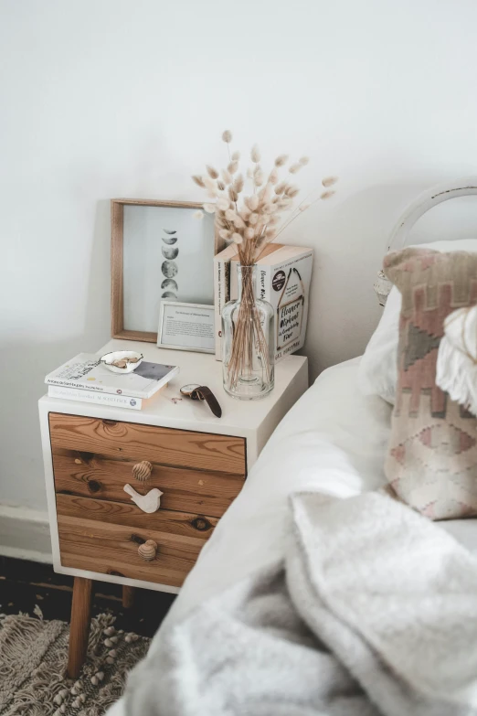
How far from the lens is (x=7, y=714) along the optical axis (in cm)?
141

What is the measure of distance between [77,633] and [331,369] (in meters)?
0.77

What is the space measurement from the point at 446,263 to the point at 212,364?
26.8 inches

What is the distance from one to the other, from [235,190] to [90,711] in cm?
106

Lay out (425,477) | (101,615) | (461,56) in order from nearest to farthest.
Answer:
(425,477), (461,56), (101,615)

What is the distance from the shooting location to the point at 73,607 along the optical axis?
1.49 metres

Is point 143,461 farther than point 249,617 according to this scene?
Yes

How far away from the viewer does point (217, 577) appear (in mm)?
768

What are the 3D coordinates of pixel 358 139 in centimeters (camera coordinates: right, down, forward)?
(24, -44, 141)

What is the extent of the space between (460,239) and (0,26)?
110 centimetres

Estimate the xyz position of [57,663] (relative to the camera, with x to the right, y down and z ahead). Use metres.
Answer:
(-0.40, 0.67, 1.54)

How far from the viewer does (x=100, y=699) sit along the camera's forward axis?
144 centimetres

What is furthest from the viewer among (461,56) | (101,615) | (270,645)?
(101,615)

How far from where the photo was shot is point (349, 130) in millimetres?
1409

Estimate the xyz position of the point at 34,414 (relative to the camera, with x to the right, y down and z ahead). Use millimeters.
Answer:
(-539, 150, 1859)

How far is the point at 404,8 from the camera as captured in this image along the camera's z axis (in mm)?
1306

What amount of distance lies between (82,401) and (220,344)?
330mm

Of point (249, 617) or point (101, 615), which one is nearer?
point (249, 617)

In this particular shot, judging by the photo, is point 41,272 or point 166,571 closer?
point 166,571

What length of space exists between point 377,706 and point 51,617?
1241 mm

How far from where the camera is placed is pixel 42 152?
63.9 inches

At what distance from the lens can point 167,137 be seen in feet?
4.99

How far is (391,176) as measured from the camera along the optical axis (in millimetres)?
1410
